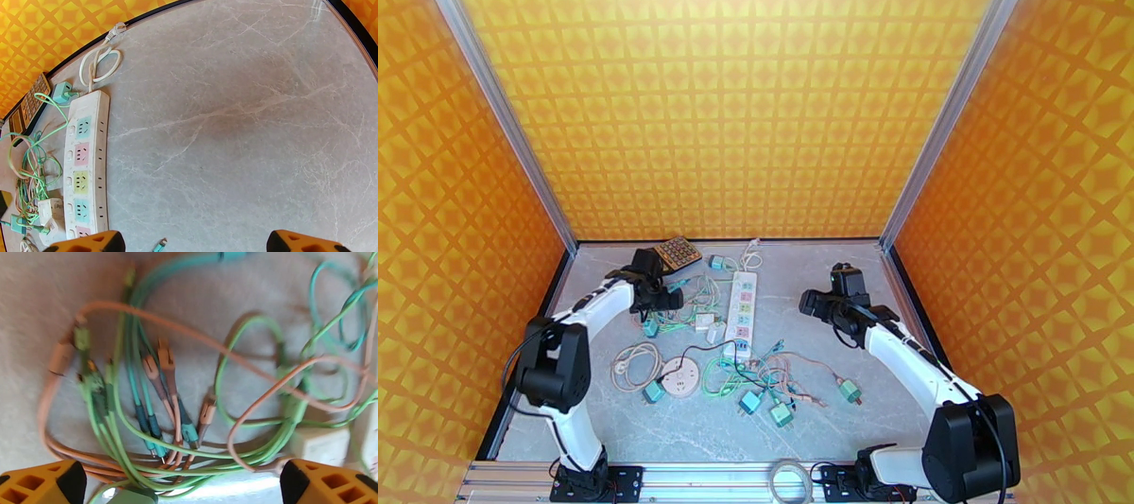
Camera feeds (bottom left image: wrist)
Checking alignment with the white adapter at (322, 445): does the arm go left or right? right
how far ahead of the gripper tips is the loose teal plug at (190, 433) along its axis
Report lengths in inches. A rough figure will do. 2 inches
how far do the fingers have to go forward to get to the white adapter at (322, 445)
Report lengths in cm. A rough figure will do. 4 centimeters
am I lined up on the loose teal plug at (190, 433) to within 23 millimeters no
